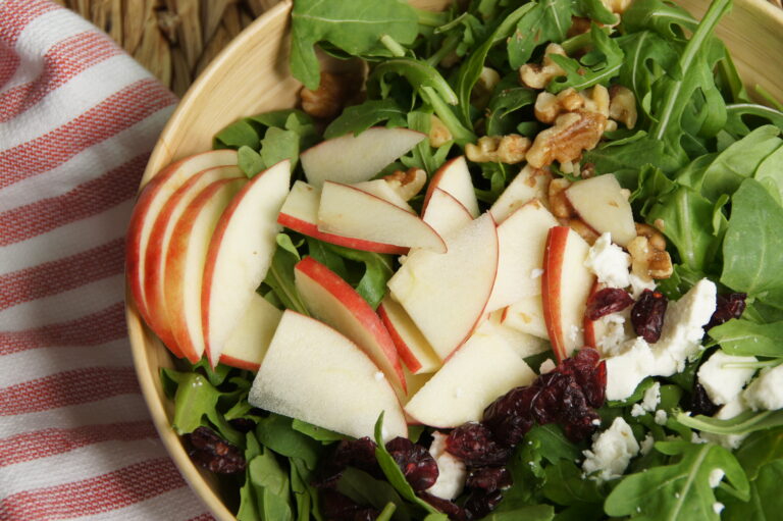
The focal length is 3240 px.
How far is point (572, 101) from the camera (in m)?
1.034
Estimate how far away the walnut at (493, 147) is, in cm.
109.8
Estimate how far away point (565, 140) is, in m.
1.087
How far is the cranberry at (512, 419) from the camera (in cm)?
104.7
